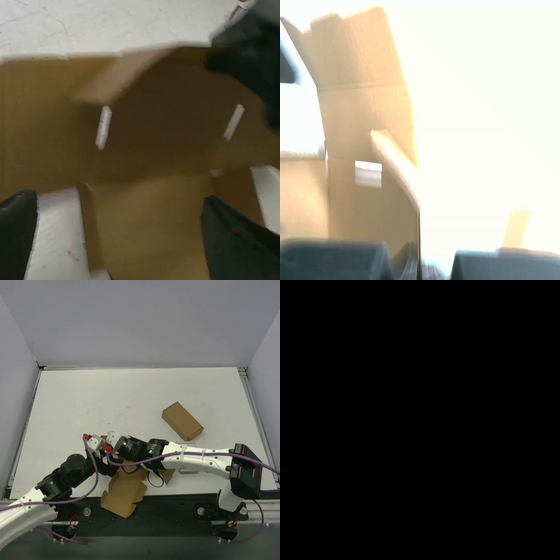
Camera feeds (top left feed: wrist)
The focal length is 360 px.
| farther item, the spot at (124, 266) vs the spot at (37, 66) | the spot at (124, 266) |
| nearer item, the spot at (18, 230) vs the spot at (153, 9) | the spot at (18, 230) |
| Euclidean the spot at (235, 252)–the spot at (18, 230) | 7.4 centimeters |
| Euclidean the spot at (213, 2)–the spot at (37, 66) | 27.8 centimeters |
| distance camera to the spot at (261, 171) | 32.9 centimeters |
